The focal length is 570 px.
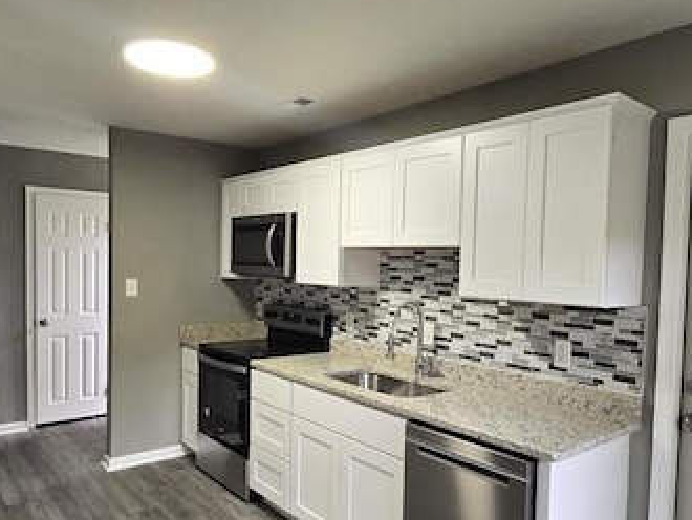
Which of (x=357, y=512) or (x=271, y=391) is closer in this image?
(x=357, y=512)

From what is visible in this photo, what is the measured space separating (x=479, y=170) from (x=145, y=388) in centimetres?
282

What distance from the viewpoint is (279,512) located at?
10.7 ft

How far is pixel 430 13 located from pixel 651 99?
928 mm

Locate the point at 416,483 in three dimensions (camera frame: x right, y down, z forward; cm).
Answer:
(28, 89, 224)

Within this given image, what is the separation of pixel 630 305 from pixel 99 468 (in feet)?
11.6

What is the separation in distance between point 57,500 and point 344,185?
8.35ft

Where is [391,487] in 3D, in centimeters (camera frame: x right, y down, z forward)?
(19, 97, 240)

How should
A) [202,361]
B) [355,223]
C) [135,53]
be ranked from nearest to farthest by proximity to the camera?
1. [135,53]
2. [355,223]
3. [202,361]

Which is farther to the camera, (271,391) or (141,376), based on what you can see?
(141,376)

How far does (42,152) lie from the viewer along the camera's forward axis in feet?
16.0

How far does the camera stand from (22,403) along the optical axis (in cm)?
477

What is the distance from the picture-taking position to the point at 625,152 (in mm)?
2128

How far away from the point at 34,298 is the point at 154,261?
1.41 metres

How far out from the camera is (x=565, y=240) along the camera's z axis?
219 centimetres

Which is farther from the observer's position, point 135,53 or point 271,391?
point 271,391

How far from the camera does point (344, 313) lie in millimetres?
3723

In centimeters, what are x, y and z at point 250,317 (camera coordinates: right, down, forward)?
(-75, 47, 457)

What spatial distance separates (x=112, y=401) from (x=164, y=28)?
8.59 feet

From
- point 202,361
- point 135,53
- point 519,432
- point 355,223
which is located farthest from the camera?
point 202,361

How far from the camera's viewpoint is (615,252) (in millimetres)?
2103

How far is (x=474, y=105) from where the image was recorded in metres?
2.92

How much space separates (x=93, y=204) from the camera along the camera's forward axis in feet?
16.6
